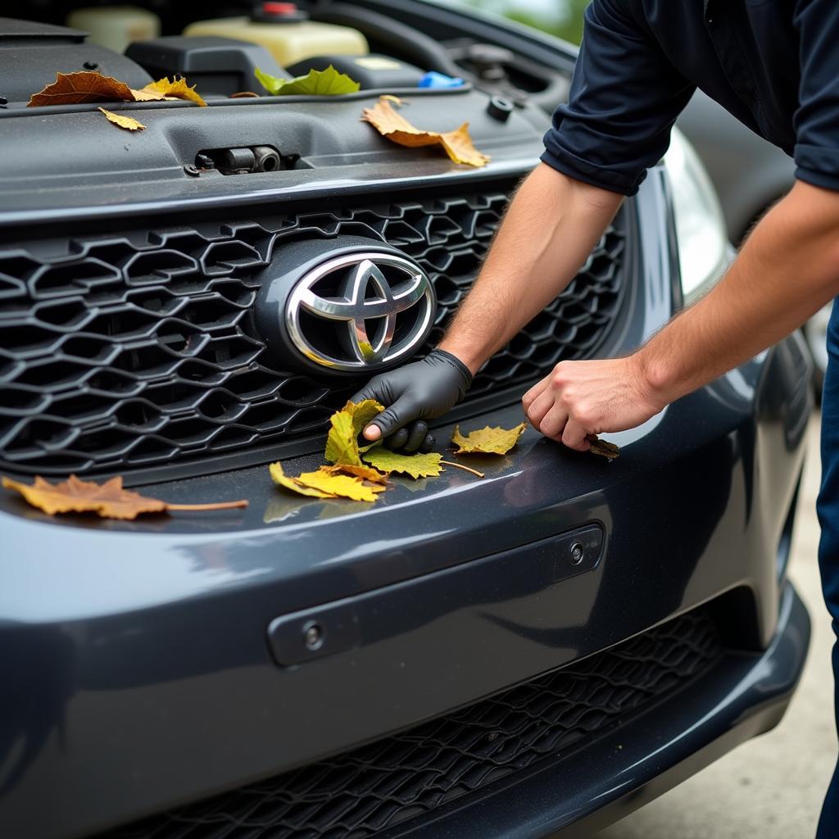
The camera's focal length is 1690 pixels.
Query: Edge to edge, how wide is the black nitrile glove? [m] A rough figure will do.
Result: Approximately 0.1 m.
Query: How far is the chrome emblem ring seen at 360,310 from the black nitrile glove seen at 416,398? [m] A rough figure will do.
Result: Approximately 0.1 m.
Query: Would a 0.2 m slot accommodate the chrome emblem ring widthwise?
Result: Yes.
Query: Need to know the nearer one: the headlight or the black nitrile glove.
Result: The black nitrile glove.
